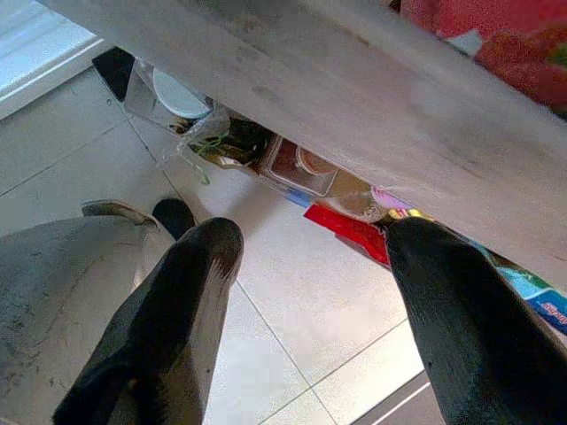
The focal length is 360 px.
Is the spot at pixel (319, 365) in front of the spot at pixel (39, 77), as seen from the camera?
No.
Depth to the tiled floor located at (292, 292), please. Measure in centimetres.
Approximately 66.0 cm.
depth from camera for the spot at pixel (251, 344)
Measure in centimetres.
Approximately 66.0 cm.
Tell me if the spot at pixel (6, 191) is beyond 34 cm from the camera.
Yes.
The spot at pixel (278, 373) and the spot at pixel (471, 260): which one is nearer to the camera?
The spot at pixel (471, 260).
